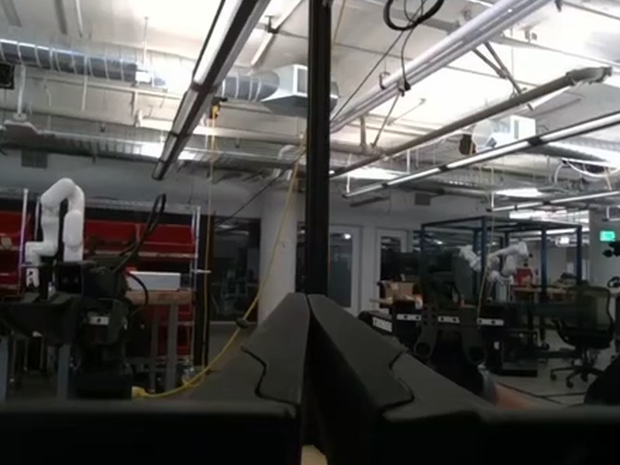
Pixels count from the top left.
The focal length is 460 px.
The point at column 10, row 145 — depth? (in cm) 442.2 centimeters
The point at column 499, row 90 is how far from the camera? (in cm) 402.0 centimeters
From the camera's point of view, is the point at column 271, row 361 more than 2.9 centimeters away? yes
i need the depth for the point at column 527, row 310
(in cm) 398.2 centimeters
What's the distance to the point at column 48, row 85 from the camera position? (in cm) 394.4 centimeters
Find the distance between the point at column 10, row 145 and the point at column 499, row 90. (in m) 4.698 meters
